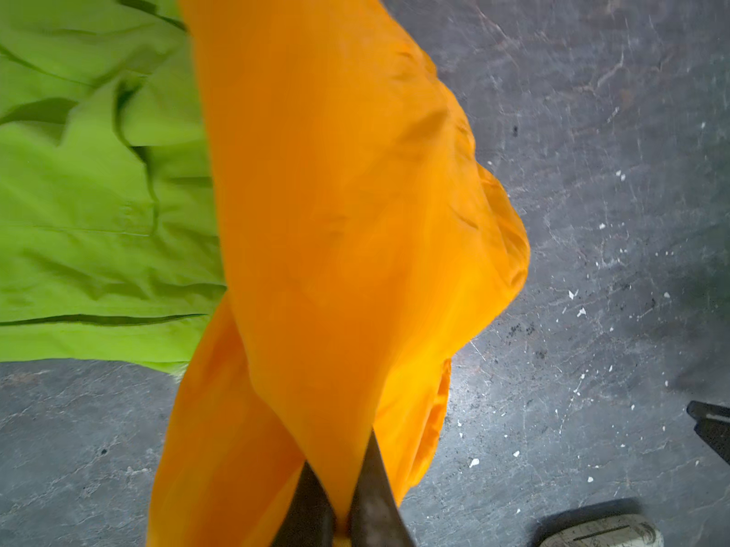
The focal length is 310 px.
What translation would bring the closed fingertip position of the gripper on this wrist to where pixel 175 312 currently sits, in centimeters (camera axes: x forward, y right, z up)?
(12.5, -13.4, 2.0)

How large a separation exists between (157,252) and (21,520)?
0.289m

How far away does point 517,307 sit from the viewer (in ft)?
1.122

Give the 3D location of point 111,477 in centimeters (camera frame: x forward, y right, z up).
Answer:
(28.2, -24.2, -18.2)

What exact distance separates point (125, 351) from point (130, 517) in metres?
0.190

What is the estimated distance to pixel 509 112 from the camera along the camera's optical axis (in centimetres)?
30.5

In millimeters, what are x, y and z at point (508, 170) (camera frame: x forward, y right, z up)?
(315, 143, 97)

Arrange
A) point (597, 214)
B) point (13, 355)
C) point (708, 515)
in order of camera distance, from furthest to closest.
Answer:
point (708, 515) > point (597, 214) > point (13, 355)

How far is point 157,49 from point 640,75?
0.444 m

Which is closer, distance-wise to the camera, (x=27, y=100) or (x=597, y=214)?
(x=27, y=100)

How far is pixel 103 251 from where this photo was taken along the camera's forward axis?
0.204m

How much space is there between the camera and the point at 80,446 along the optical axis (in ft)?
0.889

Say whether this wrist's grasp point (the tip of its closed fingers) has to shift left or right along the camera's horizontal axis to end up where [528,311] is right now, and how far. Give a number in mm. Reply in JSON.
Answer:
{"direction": "right", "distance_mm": 182}

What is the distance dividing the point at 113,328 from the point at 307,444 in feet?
0.716

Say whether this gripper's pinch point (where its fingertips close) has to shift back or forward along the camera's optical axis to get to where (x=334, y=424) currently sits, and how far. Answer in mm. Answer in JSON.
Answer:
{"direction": "back", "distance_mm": 23}

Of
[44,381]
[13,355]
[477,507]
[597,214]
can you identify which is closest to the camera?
[13,355]

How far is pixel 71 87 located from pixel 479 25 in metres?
0.332

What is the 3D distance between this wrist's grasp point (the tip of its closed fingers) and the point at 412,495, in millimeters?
322

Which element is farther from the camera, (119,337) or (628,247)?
(628,247)

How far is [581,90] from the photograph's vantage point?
0.318m

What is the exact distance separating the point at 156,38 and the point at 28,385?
11.54 inches

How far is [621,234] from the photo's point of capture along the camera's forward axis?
356 mm

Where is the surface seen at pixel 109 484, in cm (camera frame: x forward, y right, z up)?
(28.2, -24.4, -18.8)

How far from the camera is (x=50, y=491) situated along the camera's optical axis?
0.892 feet

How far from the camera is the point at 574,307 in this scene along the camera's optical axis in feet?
1.176

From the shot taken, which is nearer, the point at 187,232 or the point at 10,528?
the point at 187,232

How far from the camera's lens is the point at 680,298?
15.29 inches
